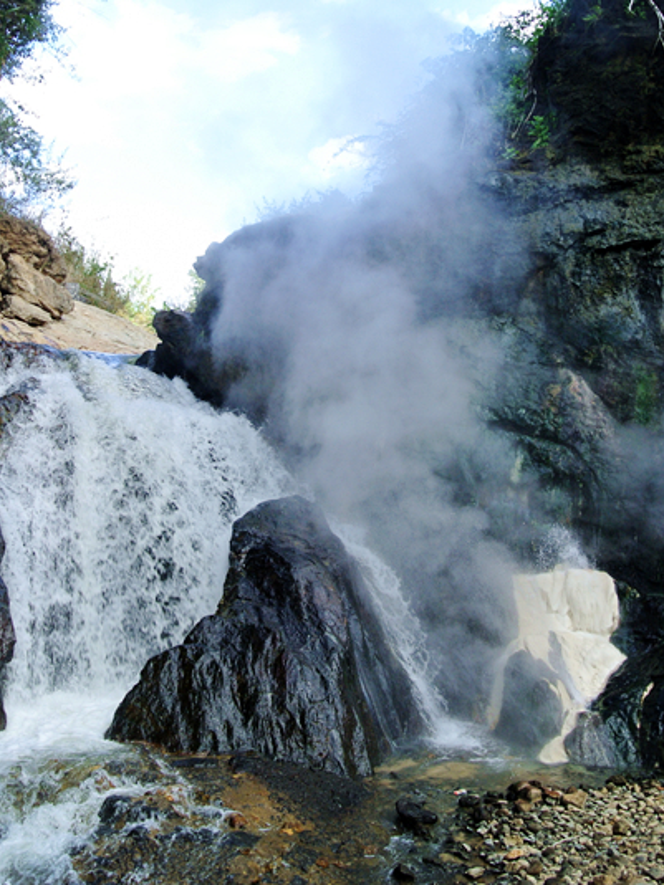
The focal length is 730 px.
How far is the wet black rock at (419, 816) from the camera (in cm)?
433.6
